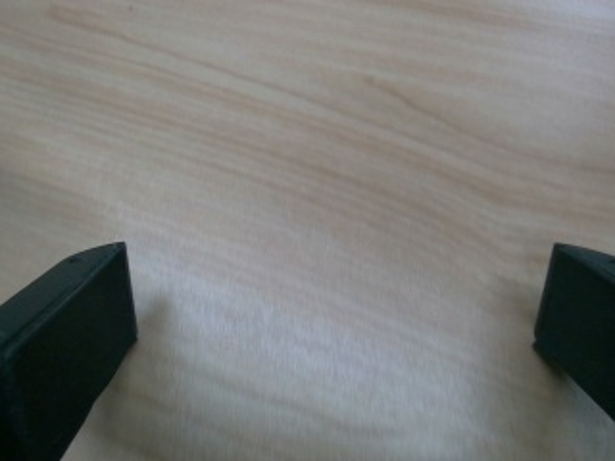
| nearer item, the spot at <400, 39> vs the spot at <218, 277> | The spot at <218, 277>. |
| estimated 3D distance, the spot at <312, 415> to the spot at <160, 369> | 35 mm. |
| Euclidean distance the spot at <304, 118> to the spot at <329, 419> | 82 mm. |
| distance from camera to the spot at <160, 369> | 91 mm. |
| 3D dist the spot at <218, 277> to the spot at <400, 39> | 101 mm. |
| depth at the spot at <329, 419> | 88 mm. |
